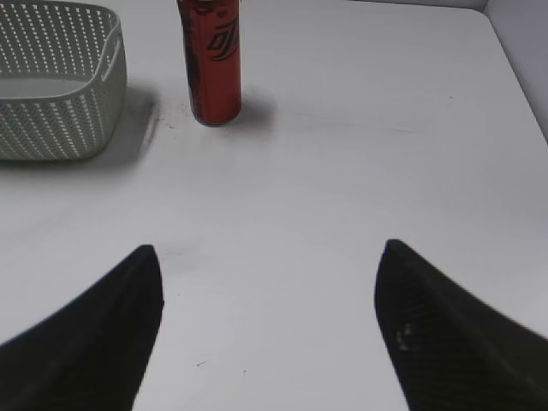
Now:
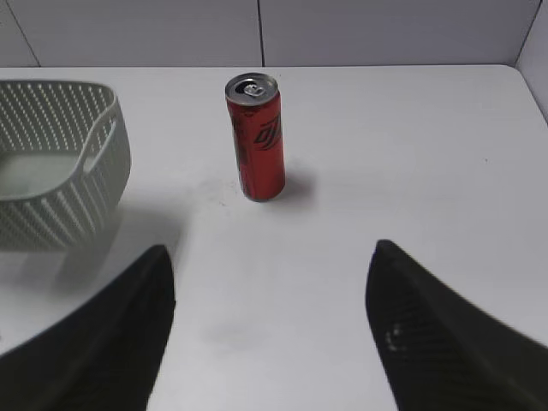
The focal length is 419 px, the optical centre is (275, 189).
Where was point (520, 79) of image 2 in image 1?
[488, 25]
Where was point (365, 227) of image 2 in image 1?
[323, 156]
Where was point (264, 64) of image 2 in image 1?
out of view
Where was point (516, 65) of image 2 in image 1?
[484, 10]
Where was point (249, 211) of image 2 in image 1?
[200, 135]
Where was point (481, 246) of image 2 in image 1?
[441, 179]
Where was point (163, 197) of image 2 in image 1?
hidden
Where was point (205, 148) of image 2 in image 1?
[153, 69]
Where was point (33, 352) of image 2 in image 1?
on the gripper
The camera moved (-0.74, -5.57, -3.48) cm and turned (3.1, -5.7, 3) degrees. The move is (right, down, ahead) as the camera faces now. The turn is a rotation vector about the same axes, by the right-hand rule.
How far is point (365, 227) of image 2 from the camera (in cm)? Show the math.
Same point in image 1: (323, 156)
Lens distortion: small
Corrected for the turn = (323, 156) rotated by (-3.1, 5.7, -3) degrees = (364, 175)
Parallax in y = 175 - 227 = -52 px
Pixels from centre = 175 - 189 = -14 px
Depth = (focal length * move down - pixels from centre * move ahead) / parallax = (419 * (-5.57) - (-14) * (-3.48)) / (-52) = (-2333.83 - 48.72) / (-52) = -2382.55 / (-52) = 45.8 cm
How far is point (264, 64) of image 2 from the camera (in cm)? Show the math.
Same point in image 1: out of view, so can't triangulate
Depth ~ 68.4 cm
